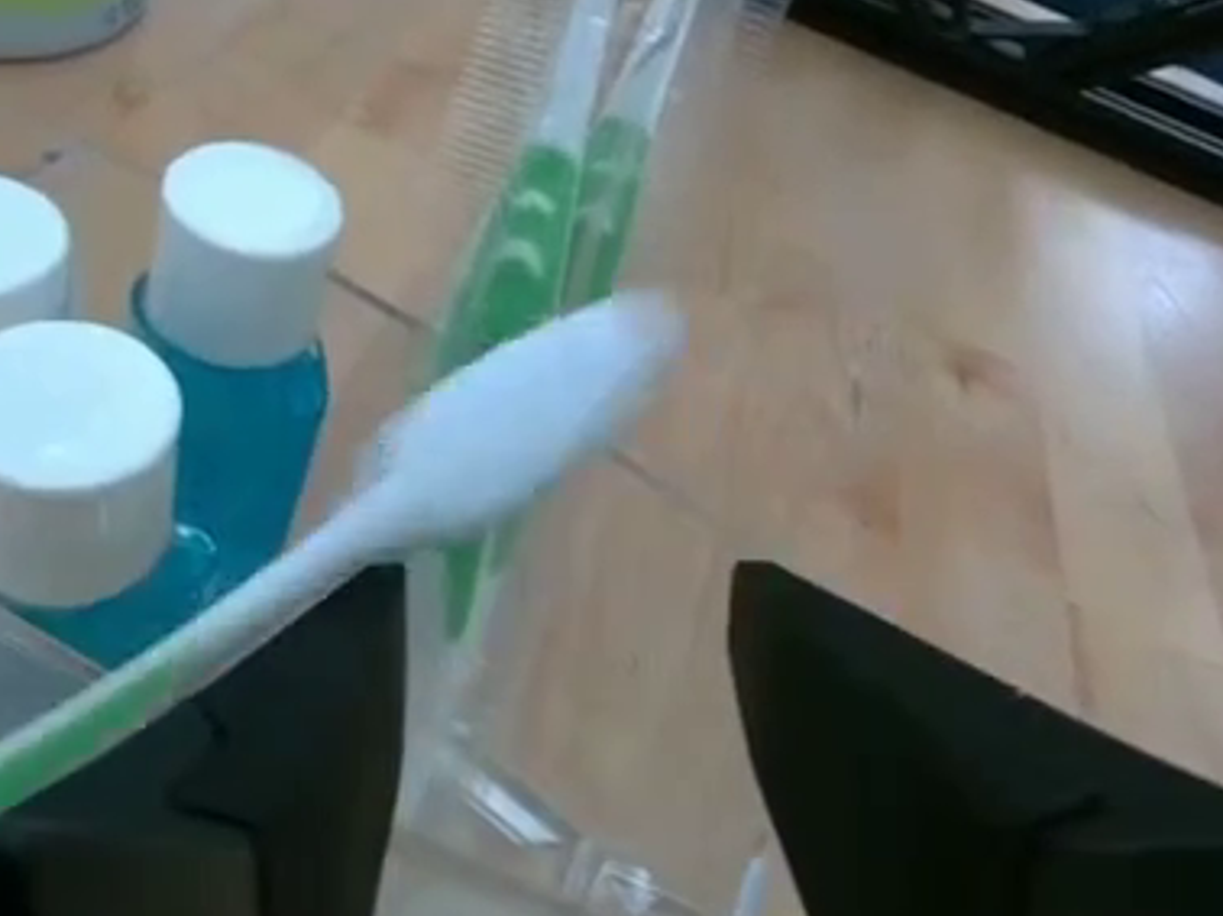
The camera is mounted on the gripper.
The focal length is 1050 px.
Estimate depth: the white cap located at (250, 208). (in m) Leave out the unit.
0.127

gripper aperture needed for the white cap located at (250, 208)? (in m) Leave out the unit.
0.021

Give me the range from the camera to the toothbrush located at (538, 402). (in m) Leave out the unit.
0.117

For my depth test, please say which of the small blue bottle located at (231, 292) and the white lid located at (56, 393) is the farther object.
small blue bottle

